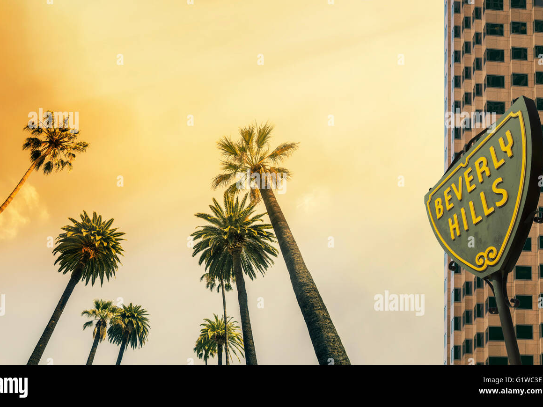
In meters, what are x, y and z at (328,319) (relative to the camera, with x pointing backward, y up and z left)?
(-19.57, -4.48, -2.21)

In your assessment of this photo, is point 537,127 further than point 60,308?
No

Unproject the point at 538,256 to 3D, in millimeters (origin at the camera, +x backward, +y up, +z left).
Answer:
(-73933, -7608, -38483)

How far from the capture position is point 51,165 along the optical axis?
44.1 meters

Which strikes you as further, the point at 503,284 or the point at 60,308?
the point at 60,308

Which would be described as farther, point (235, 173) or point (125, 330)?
point (125, 330)

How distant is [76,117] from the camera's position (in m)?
41.6

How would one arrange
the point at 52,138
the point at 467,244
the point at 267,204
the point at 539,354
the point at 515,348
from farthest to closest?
1. the point at 539,354
2. the point at 52,138
3. the point at 267,204
4. the point at 467,244
5. the point at 515,348

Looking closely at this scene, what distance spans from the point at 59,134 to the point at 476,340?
62762 mm

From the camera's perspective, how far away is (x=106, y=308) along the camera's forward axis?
239ft

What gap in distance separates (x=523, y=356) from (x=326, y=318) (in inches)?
2356

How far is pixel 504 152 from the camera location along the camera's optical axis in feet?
33.9

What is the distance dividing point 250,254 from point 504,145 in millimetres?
30768

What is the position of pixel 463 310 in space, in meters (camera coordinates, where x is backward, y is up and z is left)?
(-77.87, -16.32, -29.30)

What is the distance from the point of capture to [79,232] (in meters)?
45.4

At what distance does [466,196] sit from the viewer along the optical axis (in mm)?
11609

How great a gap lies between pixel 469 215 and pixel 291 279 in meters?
11.6

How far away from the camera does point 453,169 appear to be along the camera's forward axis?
12453 mm

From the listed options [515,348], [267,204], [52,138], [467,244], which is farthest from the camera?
[52,138]

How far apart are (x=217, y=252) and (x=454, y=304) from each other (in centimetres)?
5280

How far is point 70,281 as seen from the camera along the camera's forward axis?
4046cm

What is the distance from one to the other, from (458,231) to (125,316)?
64278mm
